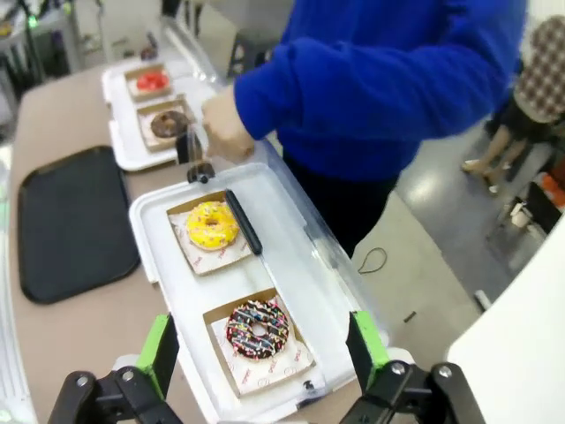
(1) Work out how far the spot at (353, 387) is from the camera's viewpoint.
Solution: about 45.9 cm
(2) What's the distance to the black tray located at (71, 222) from the camera position?
Solution: about 54.0 cm
(3) depth of the spot at (462, 23)
Solution: about 30.5 cm
(4) How far is the spot at (401, 284) from me, looking through this camera?
Solution: about 154.4 cm
(5) Can you see whether the spot at (220, 341) or the spot at (86, 83) is farther from the camera?
Solution: the spot at (86, 83)
(6) What's the depth to the spot at (508, 279)?
Solution: about 164.3 cm
(7) Quick sanity check: the spot at (478, 303) more than 64 cm out from the camera? True or false?
Solution: true
